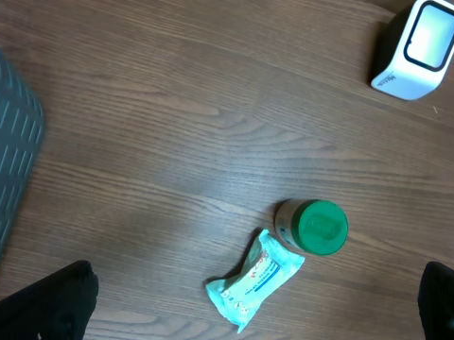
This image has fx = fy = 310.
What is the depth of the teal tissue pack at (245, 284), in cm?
40.1
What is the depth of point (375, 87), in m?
0.490
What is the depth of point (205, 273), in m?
0.409
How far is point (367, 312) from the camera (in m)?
0.461
